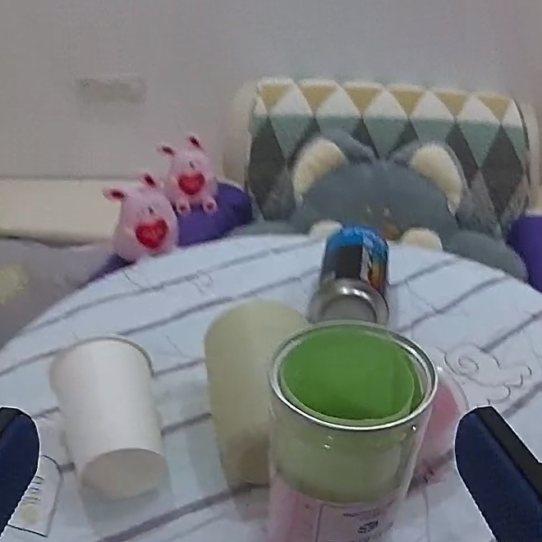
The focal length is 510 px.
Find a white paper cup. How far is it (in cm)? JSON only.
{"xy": [101, 379], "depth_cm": 30.3}
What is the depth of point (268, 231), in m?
1.077
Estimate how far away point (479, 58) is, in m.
1.120
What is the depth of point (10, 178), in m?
1.751
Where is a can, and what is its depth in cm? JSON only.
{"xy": [352, 276], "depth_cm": 40.8}
